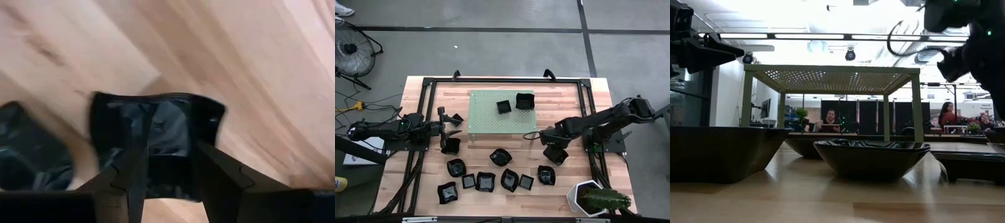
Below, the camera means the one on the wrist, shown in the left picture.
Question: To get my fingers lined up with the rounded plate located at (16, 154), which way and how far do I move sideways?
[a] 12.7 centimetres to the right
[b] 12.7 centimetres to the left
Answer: [b]

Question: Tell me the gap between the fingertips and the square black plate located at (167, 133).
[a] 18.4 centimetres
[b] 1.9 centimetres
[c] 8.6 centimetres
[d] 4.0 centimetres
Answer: [d]

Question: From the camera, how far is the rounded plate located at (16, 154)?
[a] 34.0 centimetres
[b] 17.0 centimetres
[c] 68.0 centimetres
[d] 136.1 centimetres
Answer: [b]

